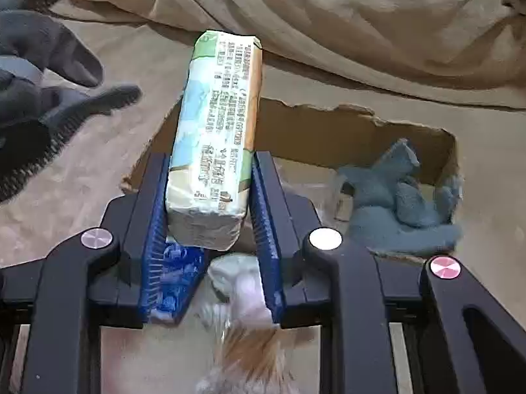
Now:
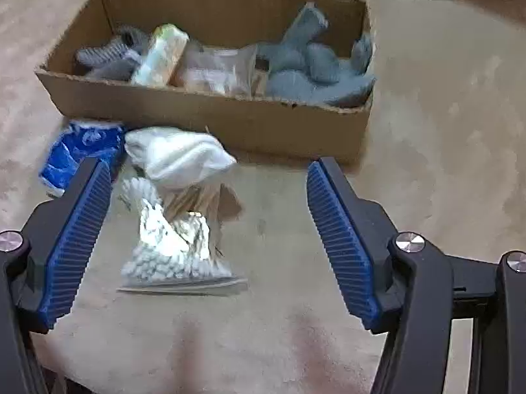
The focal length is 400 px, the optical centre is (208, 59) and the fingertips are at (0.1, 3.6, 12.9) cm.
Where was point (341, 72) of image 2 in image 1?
[427, 215]
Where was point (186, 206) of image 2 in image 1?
[268, 342]
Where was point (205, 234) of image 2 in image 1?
[281, 364]
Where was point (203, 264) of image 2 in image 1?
[275, 389]
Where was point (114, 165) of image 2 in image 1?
[194, 283]
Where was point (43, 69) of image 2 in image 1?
[127, 183]
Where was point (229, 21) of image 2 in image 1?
[317, 137]
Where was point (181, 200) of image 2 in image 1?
[264, 336]
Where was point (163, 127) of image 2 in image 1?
[249, 256]
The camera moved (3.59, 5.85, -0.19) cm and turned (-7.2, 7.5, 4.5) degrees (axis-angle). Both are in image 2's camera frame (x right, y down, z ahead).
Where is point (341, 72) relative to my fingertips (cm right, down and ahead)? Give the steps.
Match in image 1: (427, 215)
Lens distortion: too large to triangulate
Depth by eye ≈ 27.5 cm
Right of the camera ≈ 9.6 cm
Down from the camera ≈ 0.9 cm
Offset = (right, down, depth) − fingertips = (9.6, 0.9, 27.5) − (0.1, 3.6, 12.9) = (9.5, -2.7, 14.6) cm
Would closing now pinch that exact spot? no
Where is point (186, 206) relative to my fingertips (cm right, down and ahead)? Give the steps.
Match in image 1: (268, 342)
Lens distortion: too large to triangulate
Depth by eye ≈ 24.4 cm
Right of the camera ≈ -1.4 cm
Down from the camera ≈ 9.5 cm
Offset = (right, down, depth) − fingertips = (-1.4, 9.5, 24.4) − (0.1, 3.6, 12.9) = (-1.5, 5.9, 11.5) cm
Would closing now pinch that exact spot? no
